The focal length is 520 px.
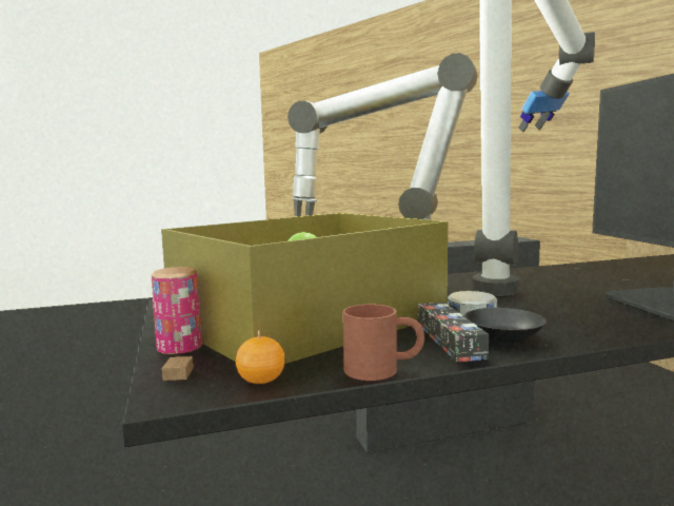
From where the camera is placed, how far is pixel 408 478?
2.032 metres

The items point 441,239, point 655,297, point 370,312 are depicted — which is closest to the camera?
point 370,312

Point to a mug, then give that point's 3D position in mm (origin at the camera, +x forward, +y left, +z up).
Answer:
(375, 342), at (652, -48, -112)

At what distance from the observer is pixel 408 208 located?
1.129 meters

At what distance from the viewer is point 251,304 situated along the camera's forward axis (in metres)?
0.681

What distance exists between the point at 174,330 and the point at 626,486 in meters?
1.938

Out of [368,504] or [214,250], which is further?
[368,504]

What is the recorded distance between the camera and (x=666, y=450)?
218.5 cm

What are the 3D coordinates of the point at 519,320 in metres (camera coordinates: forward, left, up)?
(0.849, -0.298, -0.111)

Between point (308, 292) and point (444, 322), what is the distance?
21.1 cm

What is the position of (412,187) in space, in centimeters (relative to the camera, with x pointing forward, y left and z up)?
(113.9, -16.5, 14.4)

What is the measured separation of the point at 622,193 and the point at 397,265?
57.4 centimetres

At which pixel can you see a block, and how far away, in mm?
[177, 368], 672 mm

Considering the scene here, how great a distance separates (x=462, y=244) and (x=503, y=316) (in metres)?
1.424

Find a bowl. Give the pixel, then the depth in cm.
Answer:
[507,322], 85.8 cm

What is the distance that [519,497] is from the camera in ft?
6.237

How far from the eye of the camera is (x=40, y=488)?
79.35 inches

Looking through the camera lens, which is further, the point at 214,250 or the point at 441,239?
the point at 441,239

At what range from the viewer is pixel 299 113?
1196 millimetres

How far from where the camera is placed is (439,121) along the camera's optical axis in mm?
1090

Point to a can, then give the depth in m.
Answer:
[176,310], 0.750 m
